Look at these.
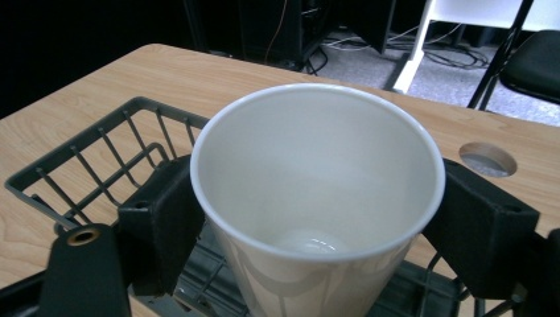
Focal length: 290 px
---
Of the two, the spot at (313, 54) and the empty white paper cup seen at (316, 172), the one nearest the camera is the empty white paper cup seen at (316, 172).
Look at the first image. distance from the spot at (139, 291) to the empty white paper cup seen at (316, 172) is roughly 8 cm
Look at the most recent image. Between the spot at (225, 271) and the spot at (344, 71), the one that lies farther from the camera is the spot at (344, 71).
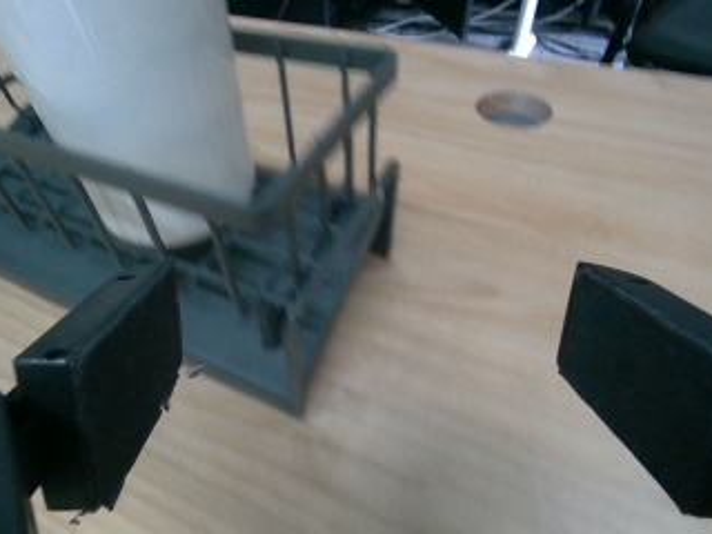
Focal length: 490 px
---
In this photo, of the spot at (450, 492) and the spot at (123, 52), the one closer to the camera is the spot at (123, 52).
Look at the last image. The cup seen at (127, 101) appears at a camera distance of 14 cm.
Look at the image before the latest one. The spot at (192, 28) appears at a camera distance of 136 cm.
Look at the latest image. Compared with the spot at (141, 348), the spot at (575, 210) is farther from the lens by 19 cm.
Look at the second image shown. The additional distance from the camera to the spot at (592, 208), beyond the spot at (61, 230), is 5 cm.
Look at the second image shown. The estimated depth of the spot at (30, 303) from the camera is 22 cm.
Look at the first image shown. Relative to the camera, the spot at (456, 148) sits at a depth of 29 cm.
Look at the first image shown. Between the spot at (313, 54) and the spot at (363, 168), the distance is 186 cm.
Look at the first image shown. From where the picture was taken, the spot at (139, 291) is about 7 cm away.
